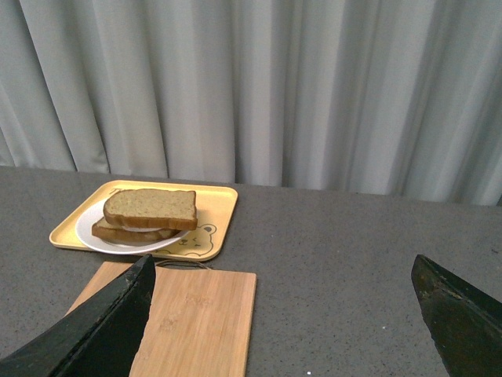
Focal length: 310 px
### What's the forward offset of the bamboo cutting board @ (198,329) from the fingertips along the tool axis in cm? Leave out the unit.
16.7

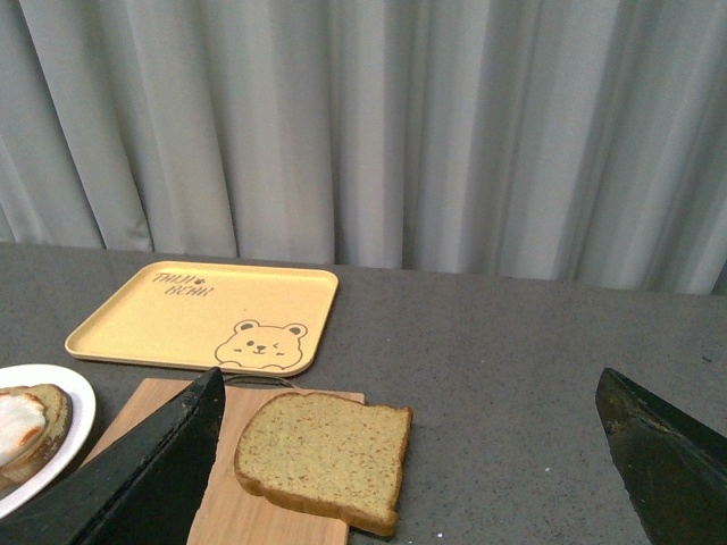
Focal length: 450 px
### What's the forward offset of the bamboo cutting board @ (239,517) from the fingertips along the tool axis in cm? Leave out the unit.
13.5

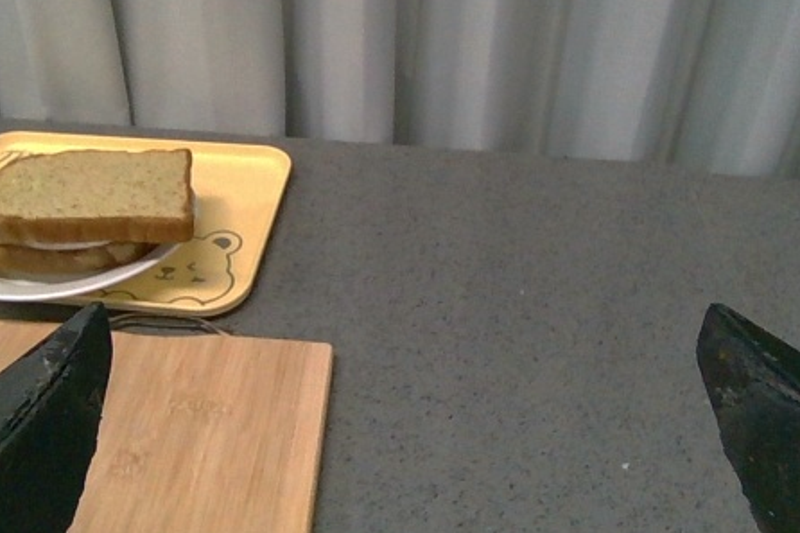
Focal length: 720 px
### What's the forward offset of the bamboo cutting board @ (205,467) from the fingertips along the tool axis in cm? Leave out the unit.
16.9

